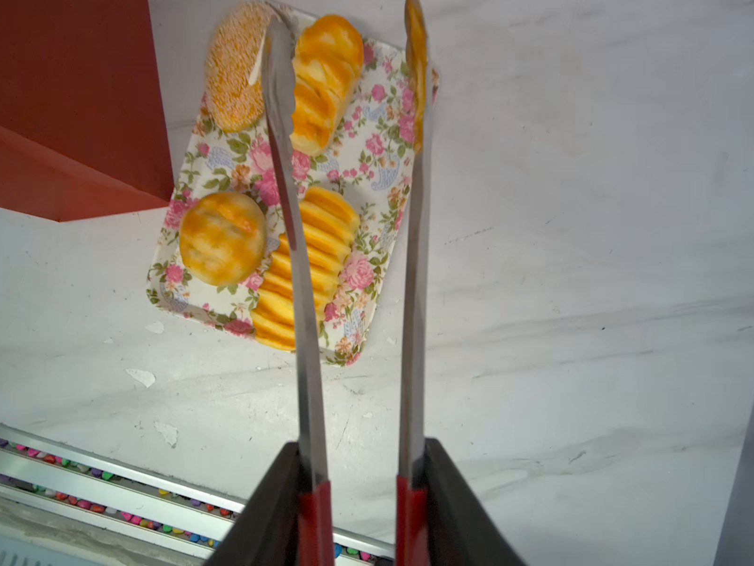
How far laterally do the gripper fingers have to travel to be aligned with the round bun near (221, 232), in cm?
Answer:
left by 11.9
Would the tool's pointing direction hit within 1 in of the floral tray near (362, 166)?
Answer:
nope
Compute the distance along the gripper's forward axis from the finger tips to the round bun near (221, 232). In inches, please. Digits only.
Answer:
7.6
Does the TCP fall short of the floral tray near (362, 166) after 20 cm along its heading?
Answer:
yep
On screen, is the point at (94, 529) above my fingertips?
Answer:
nope
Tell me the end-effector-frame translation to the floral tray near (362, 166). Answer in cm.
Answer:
right by 0.1, then up by 3.8, then forward by 27.5
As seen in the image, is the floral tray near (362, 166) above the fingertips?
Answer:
yep
